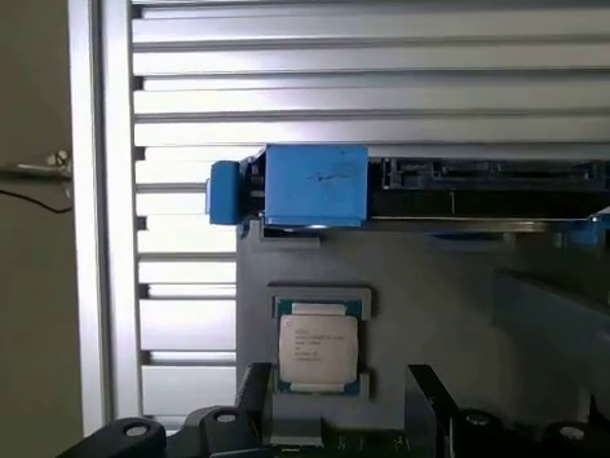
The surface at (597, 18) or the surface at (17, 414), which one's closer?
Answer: surface at (597, 18)
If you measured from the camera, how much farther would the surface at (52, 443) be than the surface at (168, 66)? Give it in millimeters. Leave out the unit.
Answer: 879
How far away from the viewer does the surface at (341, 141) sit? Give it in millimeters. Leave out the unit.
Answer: 287
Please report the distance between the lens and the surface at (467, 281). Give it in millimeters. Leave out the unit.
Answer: 282
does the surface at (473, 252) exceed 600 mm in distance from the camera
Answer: Nope.
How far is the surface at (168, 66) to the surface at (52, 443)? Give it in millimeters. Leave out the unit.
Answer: 1178
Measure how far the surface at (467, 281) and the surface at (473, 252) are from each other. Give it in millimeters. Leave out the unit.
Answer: 16
